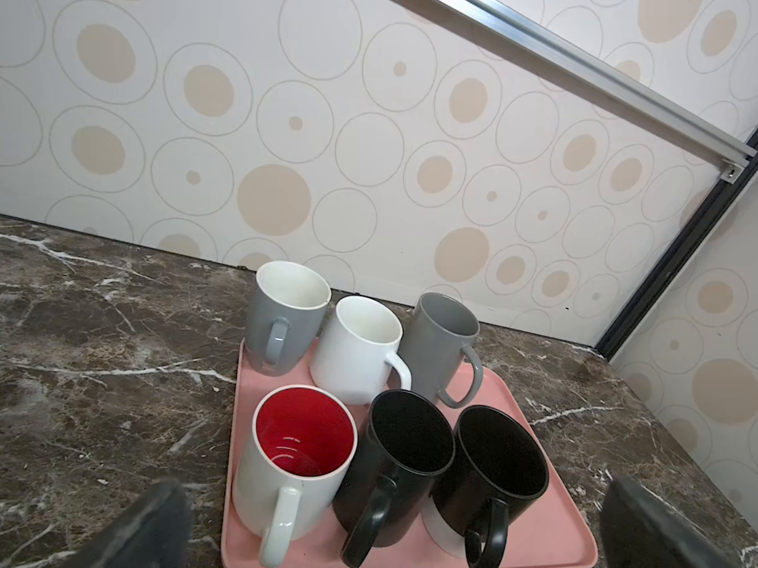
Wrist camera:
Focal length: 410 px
Viewed from the camera, which direction does the handle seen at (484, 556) move if it trades places with the white mug seen at (353, 360): left or right?
=> left
Scanning the photo bottom row first and moving up, which gets encountered later, the white mug seen at (353, 360) or the handle?
=> the white mug
If a robot sorting these two by position mixed up its rule and ordered them right-to-left instead of left-to-right, which comes first, the white mug seen at (353, 360) or the handle?
=> the handle
Rotating the image by a half turn, which half holds the pink tray seen at (550, 540), left or right?
=> left
If paint floods the photo upward from the bottom, does the handle stay clear of it longer than the black mug seen at (411, 428)?
=> no
